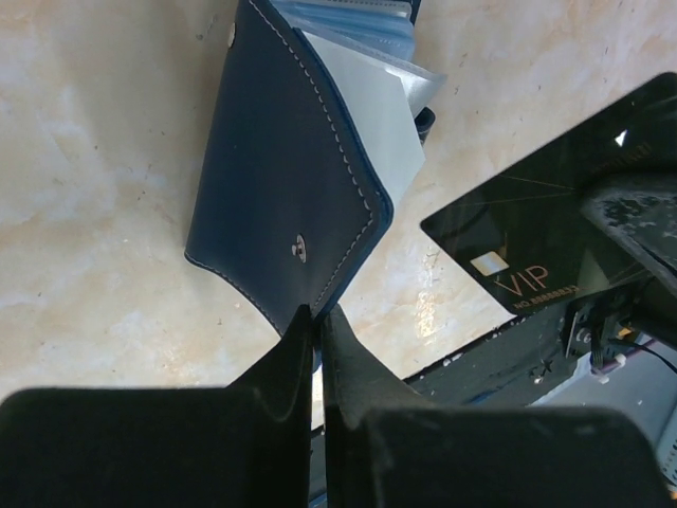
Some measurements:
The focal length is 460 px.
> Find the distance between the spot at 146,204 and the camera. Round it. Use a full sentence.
From the viewpoint of this photo, the spot at 146,204 is 17cm away.
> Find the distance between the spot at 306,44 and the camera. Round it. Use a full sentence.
From the viewpoint of this photo, the spot at 306,44 is 11cm away.
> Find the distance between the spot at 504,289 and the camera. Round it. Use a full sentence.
From the viewpoint of this photo, the spot at 504,289 is 17cm away.
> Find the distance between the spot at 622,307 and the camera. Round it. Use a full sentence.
From the viewpoint of this photo, the spot at 622,307 is 41cm away.
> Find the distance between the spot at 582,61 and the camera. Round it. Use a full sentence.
From the viewpoint of this photo, the spot at 582,61 is 26cm away.
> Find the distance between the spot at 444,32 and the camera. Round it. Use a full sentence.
From the viewpoint of this photo, the spot at 444,32 is 20cm away.
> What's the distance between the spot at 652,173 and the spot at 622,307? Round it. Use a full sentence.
The real-world distance between the spot at 652,173 and the spot at 622,307 is approximately 35cm.
